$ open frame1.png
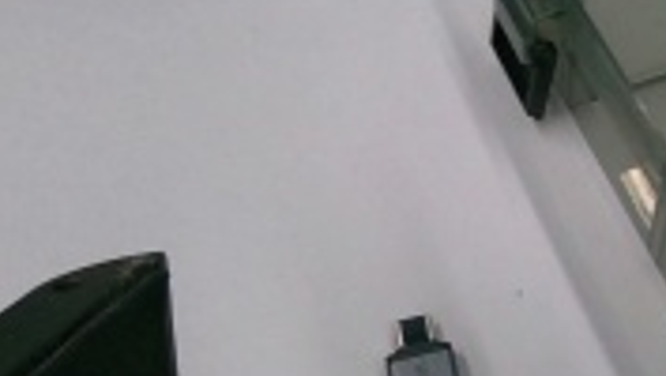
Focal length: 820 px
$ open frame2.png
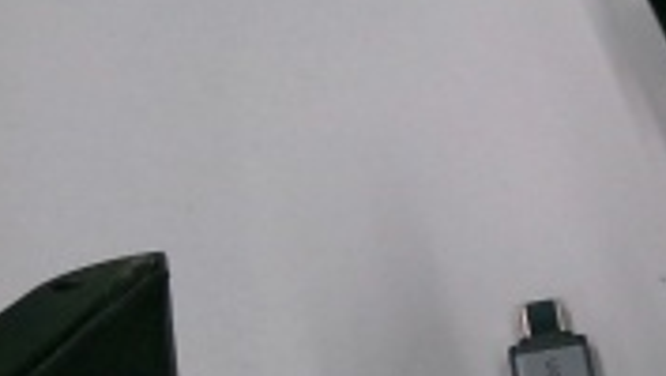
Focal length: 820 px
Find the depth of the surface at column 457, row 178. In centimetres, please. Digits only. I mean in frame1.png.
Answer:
20.1
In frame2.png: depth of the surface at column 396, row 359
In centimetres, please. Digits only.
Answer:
15.4
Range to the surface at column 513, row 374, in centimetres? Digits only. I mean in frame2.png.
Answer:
14.1
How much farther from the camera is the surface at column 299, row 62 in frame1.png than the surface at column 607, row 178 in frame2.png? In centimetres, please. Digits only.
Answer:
7.1
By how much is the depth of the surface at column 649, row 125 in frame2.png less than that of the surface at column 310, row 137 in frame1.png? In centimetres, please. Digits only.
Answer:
5.2
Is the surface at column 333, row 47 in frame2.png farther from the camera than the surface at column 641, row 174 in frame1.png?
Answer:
yes
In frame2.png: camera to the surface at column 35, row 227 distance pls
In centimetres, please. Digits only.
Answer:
18.6
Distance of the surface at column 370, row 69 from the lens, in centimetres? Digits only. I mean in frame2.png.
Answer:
18.7
